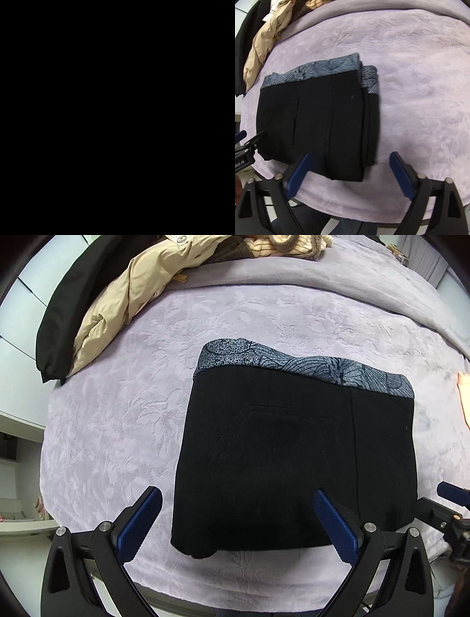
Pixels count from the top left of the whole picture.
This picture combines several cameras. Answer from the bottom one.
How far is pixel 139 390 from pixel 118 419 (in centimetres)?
5.7

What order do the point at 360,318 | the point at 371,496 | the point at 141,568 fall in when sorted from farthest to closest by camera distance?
1. the point at 360,318
2. the point at 141,568
3. the point at 371,496

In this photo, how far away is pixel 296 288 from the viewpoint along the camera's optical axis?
0.256 m

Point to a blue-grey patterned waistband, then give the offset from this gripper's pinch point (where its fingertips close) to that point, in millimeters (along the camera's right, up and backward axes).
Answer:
(294, 364), offset (52, 97, -18)

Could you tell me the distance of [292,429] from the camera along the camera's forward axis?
151 mm

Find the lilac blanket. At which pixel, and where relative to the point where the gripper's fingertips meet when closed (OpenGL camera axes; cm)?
(118, 426), offset (-18.5, 4.7, -10.7)

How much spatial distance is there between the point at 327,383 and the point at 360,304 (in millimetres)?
282

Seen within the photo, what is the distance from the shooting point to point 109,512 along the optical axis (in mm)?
207

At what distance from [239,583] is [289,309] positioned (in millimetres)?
413

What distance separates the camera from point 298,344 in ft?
0.773

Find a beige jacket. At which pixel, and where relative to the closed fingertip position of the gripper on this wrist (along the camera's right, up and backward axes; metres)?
(118, 311), offset (-0.217, 0.258, -0.088)

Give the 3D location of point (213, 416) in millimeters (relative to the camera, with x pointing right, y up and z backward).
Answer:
(-19, 15, -149)

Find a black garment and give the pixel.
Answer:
[61, 323]

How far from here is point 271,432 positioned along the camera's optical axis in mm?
149

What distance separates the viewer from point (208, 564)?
0.179 meters

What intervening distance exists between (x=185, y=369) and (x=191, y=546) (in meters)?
0.221

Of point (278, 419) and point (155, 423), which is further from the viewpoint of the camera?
point (155, 423)

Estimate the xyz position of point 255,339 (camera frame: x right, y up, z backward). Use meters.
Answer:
(0.028, 0.141, -0.241)

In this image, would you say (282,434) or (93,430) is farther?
(93,430)

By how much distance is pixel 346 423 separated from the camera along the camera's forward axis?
0.154 metres

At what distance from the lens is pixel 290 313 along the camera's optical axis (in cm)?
24.1
